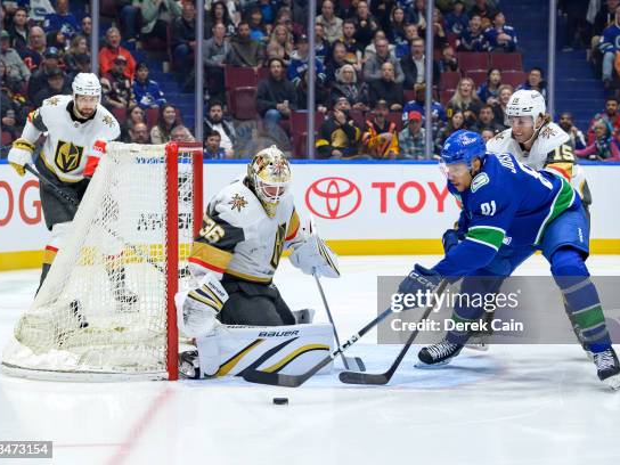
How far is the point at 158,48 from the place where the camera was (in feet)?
59.7

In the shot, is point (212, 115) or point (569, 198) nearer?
point (569, 198)

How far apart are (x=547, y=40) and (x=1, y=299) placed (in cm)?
670

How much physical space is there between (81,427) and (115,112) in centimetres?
1026

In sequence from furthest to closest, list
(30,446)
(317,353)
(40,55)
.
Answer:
1. (40,55)
2. (317,353)
3. (30,446)

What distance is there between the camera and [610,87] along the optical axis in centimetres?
2003

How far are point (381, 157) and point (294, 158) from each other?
0.71 m

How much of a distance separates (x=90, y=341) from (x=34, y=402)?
0.92m

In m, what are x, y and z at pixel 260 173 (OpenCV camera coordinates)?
(-0.17, -0.20, 8.95)

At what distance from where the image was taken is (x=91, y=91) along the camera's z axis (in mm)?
11705

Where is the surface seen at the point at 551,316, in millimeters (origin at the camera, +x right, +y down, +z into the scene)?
(1166, 405, 12521)

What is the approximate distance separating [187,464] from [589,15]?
13.7 m

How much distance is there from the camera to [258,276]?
943cm

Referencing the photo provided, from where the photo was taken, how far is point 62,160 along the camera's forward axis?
12.1m

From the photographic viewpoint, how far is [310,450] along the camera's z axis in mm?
7254

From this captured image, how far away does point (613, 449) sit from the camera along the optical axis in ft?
24.0

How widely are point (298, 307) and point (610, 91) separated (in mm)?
7210

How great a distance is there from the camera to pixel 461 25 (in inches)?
779

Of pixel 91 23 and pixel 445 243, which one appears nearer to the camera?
pixel 445 243

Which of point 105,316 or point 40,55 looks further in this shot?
point 40,55

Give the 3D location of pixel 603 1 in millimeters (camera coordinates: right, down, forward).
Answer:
(2305, -1813, 20324)

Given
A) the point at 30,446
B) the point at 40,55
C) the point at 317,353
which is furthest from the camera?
the point at 40,55

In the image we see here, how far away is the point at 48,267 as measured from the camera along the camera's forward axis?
38.7 feet
